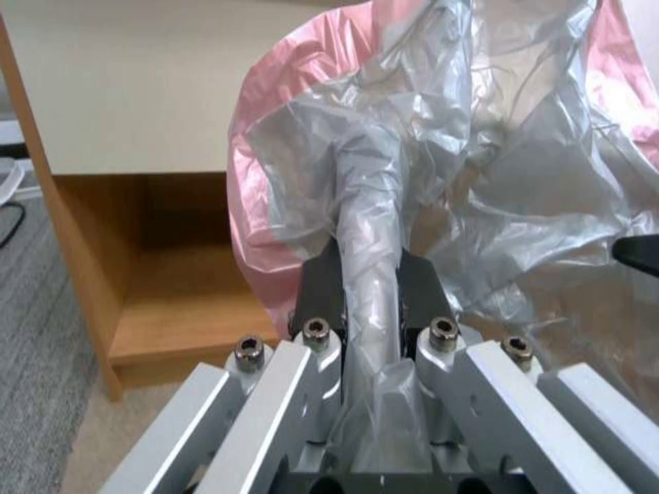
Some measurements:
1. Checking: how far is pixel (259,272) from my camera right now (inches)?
Roughly 5 inches.
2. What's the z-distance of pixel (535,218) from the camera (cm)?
Roughly 15 centimeters.
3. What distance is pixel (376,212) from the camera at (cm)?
I'd estimate 11 centimeters.
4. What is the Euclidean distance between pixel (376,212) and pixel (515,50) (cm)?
It comes to 10 centimeters.
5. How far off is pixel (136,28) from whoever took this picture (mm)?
291 millimeters from the camera.
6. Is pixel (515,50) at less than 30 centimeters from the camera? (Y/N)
Y
